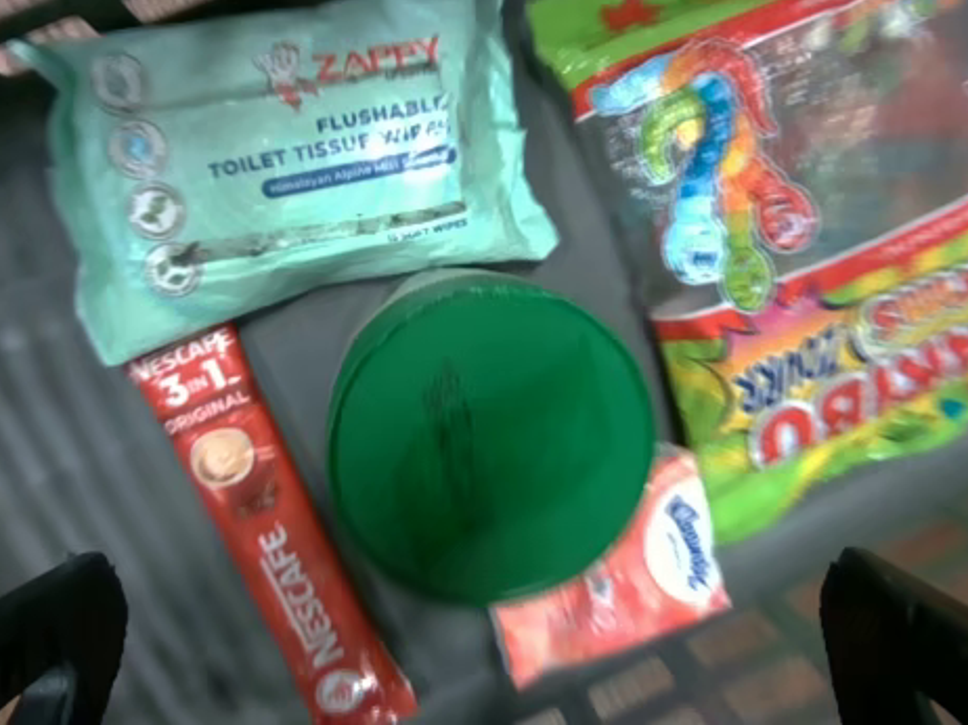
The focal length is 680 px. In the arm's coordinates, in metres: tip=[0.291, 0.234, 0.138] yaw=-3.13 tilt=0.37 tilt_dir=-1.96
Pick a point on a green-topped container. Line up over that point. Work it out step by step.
Green-topped container: at (491, 409)
Spot straight below the gripper: (444, 503)
Offset right in the image ~ 0.008 m
Offset up in the image ~ 0.018 m
Image right, in the arm's axes = (cos(yaw), sin(yaw)) = (cos(-3.13), sin(-3.13)) = (-1.000, -0.012)
Image up, in the arm's axes = (-sin(yaw), cos(yaw)) = (0.012, -1.000)
Move = offset right * image right + offset up * image up = 0.008 * (-1.000, -0.012) + 0.018 * (0.012, -1.000) = (-0.008, -0.018) m
New position = tip + move = (0.291, 0.234) + (-0.008, -0.018) = (0.283, 0.216) m
Distance to move = sqrt((-0.008)**2 + (-0.018)**2) = 0.01970 m
Already lined up (within 0.02 m)? 0.01970 < 0.02, so yes
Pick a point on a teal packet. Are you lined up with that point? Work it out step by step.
Teal packet: at (288, 145)
Spot straight below the gripper: (444, 503)
Offset right in the image ~ -0.034 m
Offset up in the image ~ 0.074 m
Image right, in the arm's axes = (cos(yaw), sin(yaw)) = (cos(-3.13), sin(-3.13)) = (-1.000, -0.012)
Image up, in the arm's axes = (-sin(yaw), cos(yaw)) = (0.012, -1.000)
Move = offset right * image right + offset up * image up = -0.034 * (-1.000, -0.012) + 0.074 * (0.012, -1.000) = (0.035, -0.074) m
New position = tip + move = (0.291, 0.234) + (0.035, -0.074) = (0.326, 0.160) m
Distance to move = sqrt(0.035**2 + (-0.074)**2) = 0.082 m
Lined up (within 0.02 m)? 0.082 >= 0.02, so no
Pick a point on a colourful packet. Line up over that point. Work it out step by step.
Colourful packet: at (650, 589)
Spot straight below the gripper: (444, 503)
Offset right in the image ~ 0.067 m
Offset up in the image ~ -0.050 m
Image right, in the arm's axes = (cos(yaw), sin(yaw)) = (cos(-3.13), sin(-3.13)) = (-1.000, -0.012)
Image up, in the arm's axes = (-sin(yaw), cos(yaw)) = (0.012, -1.000)
Move = offset right * image right + offset up * image up = 0.067 * (-1.000, -0.012) + (-0.050) * (0.012, -1.000) = (-0.068, 0.049) m
New position = tip + move = (0.291, 0.234) + (-0.068, 0.049) = (0.223, 0.283) m
Distance to move = sqrt((-0.068)**2 + 0.049**2) = 0.084 m
Already lined up (within 0.02 m)? 0.084 >= 0.02, so no
